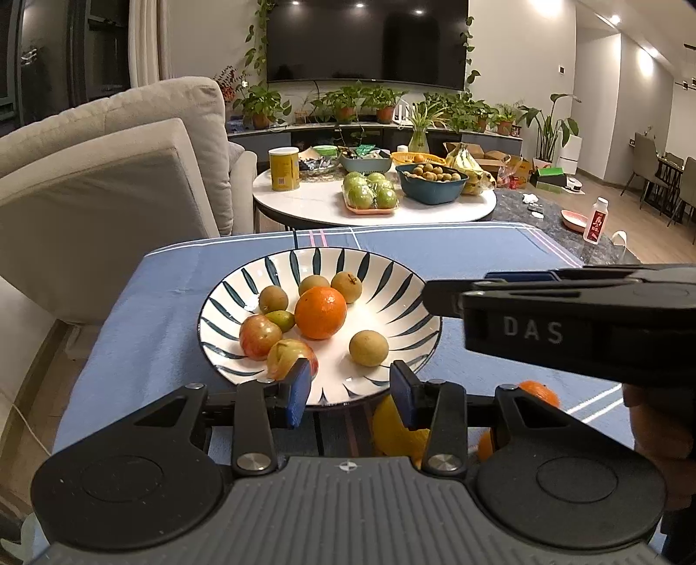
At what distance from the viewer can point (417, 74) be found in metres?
2.170

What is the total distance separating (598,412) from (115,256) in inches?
27.92

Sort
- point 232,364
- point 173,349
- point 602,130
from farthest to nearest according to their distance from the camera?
1. point 602,130
2. point 173,349
3. point 232,364

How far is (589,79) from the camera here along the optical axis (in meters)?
2.427

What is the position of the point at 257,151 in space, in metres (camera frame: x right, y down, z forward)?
(-0.658, -1.024, 2.165)

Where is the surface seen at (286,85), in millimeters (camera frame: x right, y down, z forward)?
(-468, -1568, 2097)

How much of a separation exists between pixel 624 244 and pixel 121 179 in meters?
1.414

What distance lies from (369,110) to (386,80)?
0.292 m

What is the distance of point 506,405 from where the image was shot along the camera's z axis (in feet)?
0.264

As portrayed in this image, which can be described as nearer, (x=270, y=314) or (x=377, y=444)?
(x=377, y=444)

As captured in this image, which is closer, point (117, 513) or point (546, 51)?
point (117, 513)

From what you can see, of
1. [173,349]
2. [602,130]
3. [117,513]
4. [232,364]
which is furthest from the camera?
[602,130]

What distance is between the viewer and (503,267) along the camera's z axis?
360mm

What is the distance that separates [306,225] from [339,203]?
121 mm

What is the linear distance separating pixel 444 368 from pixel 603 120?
4.558m

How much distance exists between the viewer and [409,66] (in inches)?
83.70

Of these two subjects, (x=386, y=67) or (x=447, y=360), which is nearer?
(x=447, y=360)

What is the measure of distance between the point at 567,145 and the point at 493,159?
1.042 m

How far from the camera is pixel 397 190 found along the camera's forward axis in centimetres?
91.6

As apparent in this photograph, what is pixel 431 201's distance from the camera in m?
0.825

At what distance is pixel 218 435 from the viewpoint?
0.605ft

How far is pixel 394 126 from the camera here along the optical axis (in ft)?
7.405

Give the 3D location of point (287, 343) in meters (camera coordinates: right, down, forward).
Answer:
(-0.039, 0.033, 0.205)
